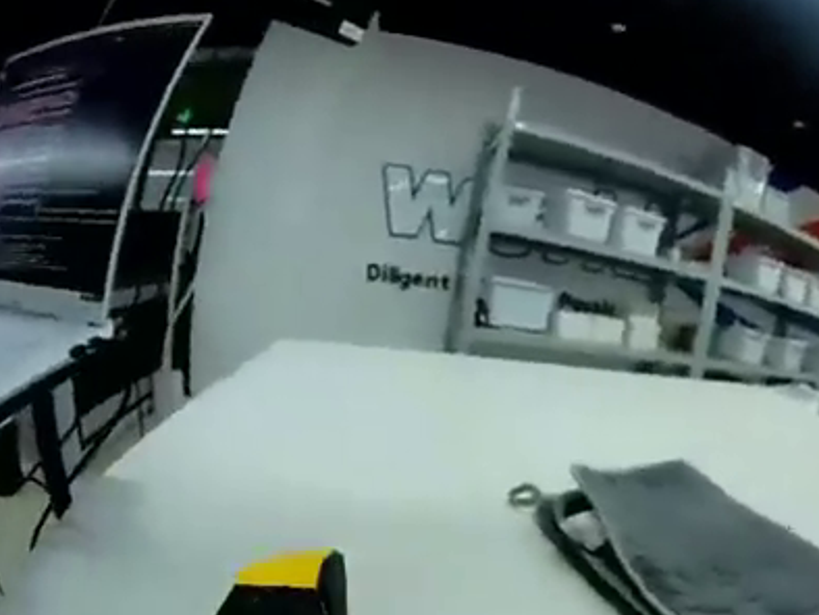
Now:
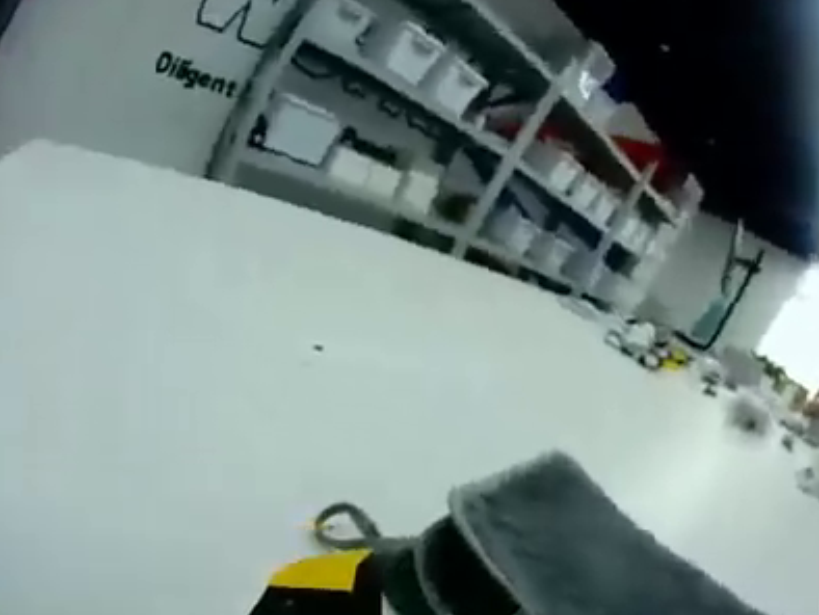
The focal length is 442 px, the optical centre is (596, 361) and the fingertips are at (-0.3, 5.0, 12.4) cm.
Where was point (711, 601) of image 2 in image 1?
[791, 550]
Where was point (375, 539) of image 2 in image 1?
[537, 497]
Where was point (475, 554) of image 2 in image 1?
[592, 505]
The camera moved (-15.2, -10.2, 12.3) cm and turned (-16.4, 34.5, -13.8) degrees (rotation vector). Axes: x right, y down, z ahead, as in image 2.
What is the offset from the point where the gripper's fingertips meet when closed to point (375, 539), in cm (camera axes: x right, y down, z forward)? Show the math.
Match in image 1: (537, 497)
Lens distortion: too large to triangulate
Depth by eye ≈ 18.1 cm
Right of the camera ≈ -10.6 cm
Down from the camera ≈ 8.5 cm
Offset = (right, down, depth) - fingertips = (-10.6, 8.5, 18.1) - (-0.3, 5.0, 12.4) = (-10.3, 3.5, 5.7) cm
Would the fingertips close on that exact spot? no
